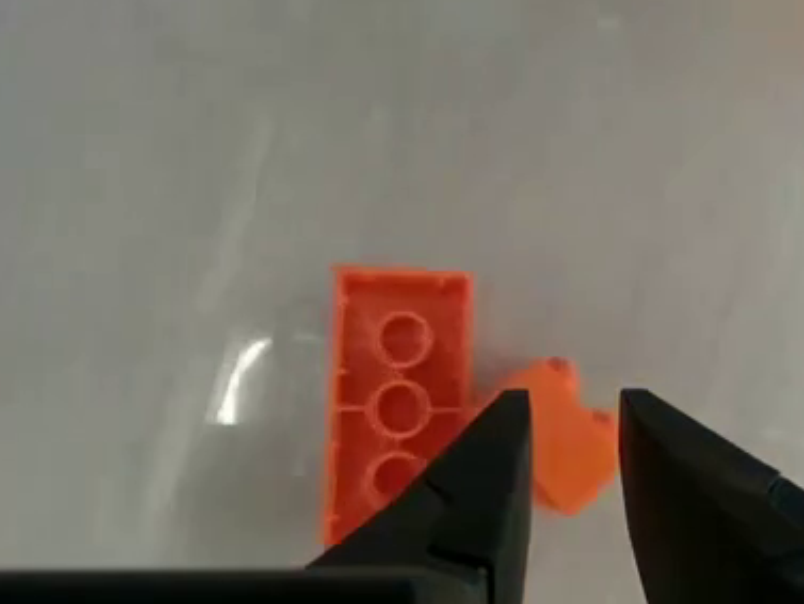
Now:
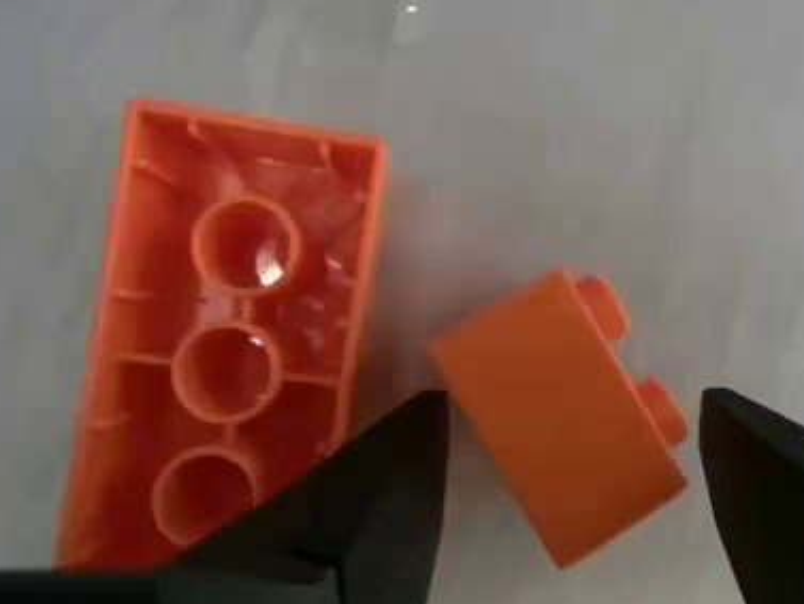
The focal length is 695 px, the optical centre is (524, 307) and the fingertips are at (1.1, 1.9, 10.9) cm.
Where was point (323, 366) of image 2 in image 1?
[450, 401]
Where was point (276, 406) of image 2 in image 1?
[428, 426]
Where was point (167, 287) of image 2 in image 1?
[363, 365]
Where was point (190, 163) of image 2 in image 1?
[368, 296]
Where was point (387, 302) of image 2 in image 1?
[477, 365]
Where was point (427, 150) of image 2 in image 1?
[490, 277]
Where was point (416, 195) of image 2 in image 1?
[489, 303]
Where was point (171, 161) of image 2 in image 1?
[358, 296]
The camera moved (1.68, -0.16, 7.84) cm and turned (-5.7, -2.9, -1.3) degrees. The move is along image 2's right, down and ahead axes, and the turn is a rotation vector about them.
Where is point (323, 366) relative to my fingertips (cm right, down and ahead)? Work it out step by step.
Same point in image 1: (450, 401)
Lens distortion: small
With the camera's turn undone = (450, 401) rotated by (5.7, 2.9, 1.3) degrees = (485, 330)
Disparity in x = 485 − 323 = 162 px
Pixels from centre = 485 − 524 = -39 px
Depth = (focal length × move right − pixels from centre × move ahead) ÷ disparity = (695 × 1.68 − (-39) × 7.84) ÷ 162 = (1167.6 − (-305.76)) ÷ 162 = 1473.36 ÷ 162 = 9.1 cm
Right of the camera = (x − centre x) × depth ÷ focal length = (323 − 524) × 9.1 ÷ 695 = -2.6 cm
Down from the camera = (y − centre y) × depth ÷ focal length = (366 − 307) × 9.1 ÷ 695 = 0.8 cm
Offset = (right, down, depth) − fingertips = (-2.6, 0.8, 9.1) − (1.1, 1.9, 10.9) = (-3.7, -1.1, -1.8) cm
Between the fingers? maybe
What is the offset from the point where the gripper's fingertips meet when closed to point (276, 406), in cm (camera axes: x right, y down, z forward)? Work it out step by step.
Same point in image 1: (428, 426)
Lens distortion: small
With the camera's turn undone = (428, 426) rotated by (5.7, 2.9, 1.3) degrees = (463, 354)
Disparity in x = 463 − 276 = 187 px
Pixels from centre = 463 − 524 = -61 px
Depth = (focal length × move right − pixels from centre × move ahead) ÷ disparity = (695 × 1.68 − (-61) × 7.84) ÷ 187 = (1167.6 − (-478.24)) ÷ 187 = 1645.84 ÷ 187 = 8.8 cm
Right of the camera = (x − centre x) × depth ÷ focal length = (276 − 524) × 8.8 ÷ 695 = -3.1 cm
Down from the camera = (y − centre y) × depth ÷ focal length = (406 − 307) × 8.8 ÷ 695 = 1.3 cm
Offset = (right, down, depth) − fingertips = (-3.1, 1.3, 8.8) − (1.1, 1.9, 10.9) = (-4.2, -0.6, -2.1) cm
Between the fingers? maybe
